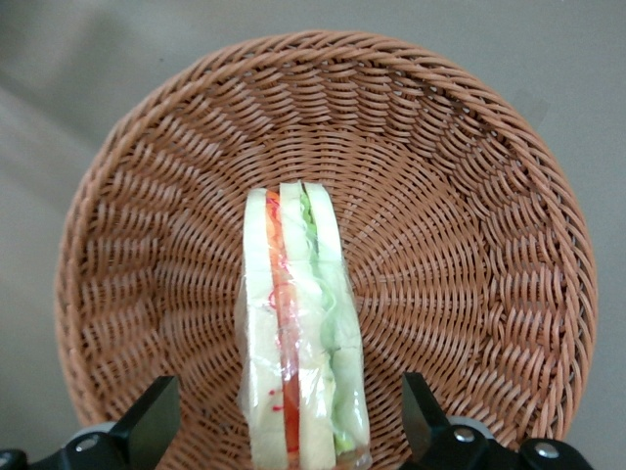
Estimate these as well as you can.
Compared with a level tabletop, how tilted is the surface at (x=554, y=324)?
Approx. 58 degrees.
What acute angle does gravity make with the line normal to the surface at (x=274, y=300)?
Approx. 39 degrees.
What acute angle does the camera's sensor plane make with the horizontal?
Approx. 2 degrees.
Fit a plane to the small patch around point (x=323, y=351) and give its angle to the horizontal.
Approx. 46 degrees.
